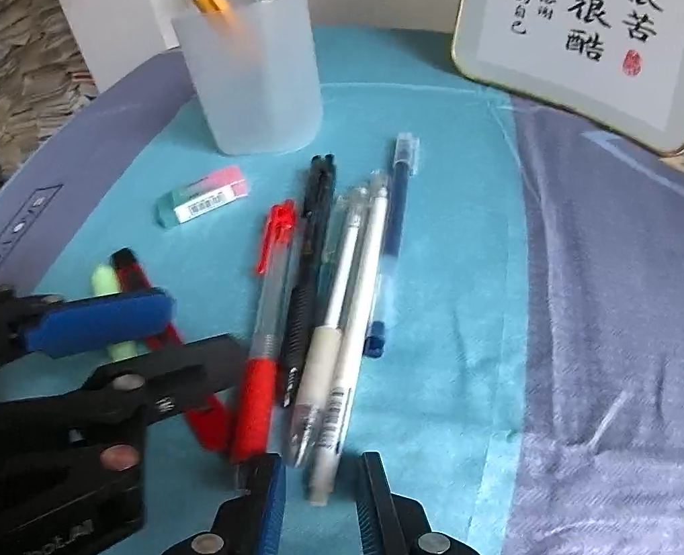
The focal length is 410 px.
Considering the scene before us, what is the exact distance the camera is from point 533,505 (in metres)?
0.102

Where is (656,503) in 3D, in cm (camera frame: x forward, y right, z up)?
(9.4, 10.9, -6.9)

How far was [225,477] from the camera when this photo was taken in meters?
0.118

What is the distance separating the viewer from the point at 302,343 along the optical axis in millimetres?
144

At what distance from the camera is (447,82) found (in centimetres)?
28.5

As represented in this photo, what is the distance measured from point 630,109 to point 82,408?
0.335 m

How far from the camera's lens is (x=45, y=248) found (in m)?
0.214

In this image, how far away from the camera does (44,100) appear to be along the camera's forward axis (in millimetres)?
903

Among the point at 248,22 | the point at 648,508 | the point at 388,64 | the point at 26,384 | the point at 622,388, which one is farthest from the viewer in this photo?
the point at 388,64

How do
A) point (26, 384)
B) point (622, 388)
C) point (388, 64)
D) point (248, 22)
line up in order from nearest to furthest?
point (622, 388) → point (26, 384) → point (248, 22) → point (388, 64)

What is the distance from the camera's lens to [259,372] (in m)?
0.132

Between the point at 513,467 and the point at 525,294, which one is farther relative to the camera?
the point at 525,294

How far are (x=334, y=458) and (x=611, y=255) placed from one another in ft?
0.508

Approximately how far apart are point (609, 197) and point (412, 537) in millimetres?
206

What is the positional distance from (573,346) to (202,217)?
181 mm

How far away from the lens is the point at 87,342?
0.403ft

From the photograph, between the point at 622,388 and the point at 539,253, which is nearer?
the point at 622,388

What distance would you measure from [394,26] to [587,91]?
1.402 ft

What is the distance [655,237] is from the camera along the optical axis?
0.567 ft

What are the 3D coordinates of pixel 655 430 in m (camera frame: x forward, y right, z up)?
(0.111, 0.116, -0.048)

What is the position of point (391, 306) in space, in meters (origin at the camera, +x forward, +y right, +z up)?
(0.157, 0.019, -0.011)

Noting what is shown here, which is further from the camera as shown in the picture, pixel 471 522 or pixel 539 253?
pixel 539 253

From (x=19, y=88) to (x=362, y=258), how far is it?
4.437 feet
